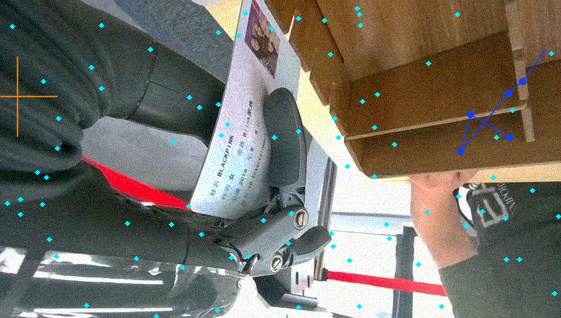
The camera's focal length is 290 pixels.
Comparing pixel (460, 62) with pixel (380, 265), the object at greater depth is pixel (380, 265).
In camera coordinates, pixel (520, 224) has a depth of 622 mm.
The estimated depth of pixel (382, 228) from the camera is 3176 mm.
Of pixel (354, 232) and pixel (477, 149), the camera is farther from pixel (354, 232).
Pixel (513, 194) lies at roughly 665 mm from the camera.
